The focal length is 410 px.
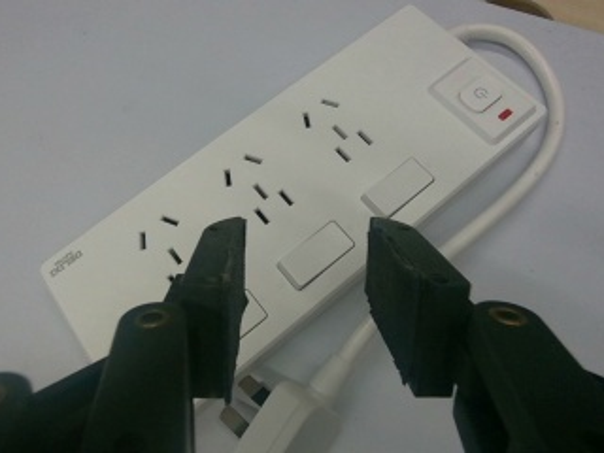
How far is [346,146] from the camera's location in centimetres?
17.7

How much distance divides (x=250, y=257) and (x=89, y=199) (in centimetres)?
9.7

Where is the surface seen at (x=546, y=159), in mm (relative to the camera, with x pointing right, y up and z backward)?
(109, 30, -192)

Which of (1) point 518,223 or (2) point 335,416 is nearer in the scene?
(2) point 335,416

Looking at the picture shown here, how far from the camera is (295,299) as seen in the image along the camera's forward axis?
6.13 inches

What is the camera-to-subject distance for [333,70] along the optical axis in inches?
7.53

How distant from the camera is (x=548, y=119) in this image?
20.4 cm

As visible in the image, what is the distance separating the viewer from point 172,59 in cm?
22.7

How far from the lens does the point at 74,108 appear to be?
217 millimetres

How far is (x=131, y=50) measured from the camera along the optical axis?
23.1 centimetres

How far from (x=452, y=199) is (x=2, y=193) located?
21.8 cm

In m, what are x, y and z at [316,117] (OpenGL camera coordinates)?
(0.006, 0.048, -0.183)

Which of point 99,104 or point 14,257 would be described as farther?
point 99,104

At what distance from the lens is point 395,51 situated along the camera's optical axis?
19.3 cm

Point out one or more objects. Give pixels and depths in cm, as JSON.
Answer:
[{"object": "power strip", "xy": [297, 170], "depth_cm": 17.4}, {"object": "white plug", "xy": [274, 421], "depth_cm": 13.4}]

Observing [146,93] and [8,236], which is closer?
[8,236]

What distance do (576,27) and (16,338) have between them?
1.045ft

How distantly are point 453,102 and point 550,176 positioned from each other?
60 millimetres
